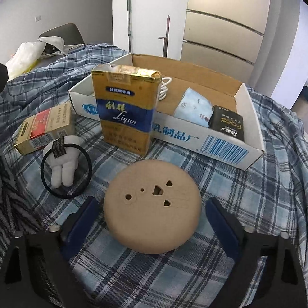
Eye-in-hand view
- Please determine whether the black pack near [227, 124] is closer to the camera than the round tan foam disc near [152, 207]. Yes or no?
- no
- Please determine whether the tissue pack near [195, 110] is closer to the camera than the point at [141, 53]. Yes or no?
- yes
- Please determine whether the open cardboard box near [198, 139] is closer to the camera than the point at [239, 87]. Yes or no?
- yes
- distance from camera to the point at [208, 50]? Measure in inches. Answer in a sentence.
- The camera sees the point at [208, 50] at a depth of 29.6in.
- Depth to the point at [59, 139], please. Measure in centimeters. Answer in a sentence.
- The point at [59, 139] is at a depth of 12.3cm.
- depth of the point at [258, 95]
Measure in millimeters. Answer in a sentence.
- The estimated depth of the point at [258, 95] from the camera is 243mm.
